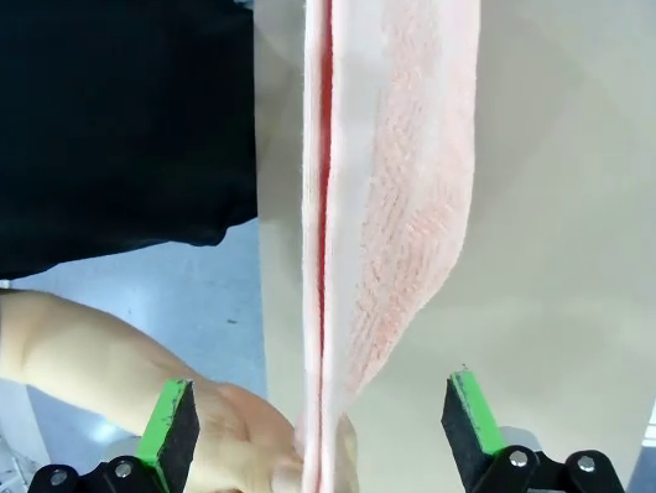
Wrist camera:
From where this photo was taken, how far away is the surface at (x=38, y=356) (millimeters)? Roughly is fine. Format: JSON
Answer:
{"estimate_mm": 373}
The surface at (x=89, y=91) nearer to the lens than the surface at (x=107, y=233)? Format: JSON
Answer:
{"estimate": true}
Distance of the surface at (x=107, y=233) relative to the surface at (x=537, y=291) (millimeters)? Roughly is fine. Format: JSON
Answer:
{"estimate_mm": 531}
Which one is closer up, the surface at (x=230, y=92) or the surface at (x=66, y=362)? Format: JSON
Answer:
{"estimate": "surface at (x=66, y=362)"}
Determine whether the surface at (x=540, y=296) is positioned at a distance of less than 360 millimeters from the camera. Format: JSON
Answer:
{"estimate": false}
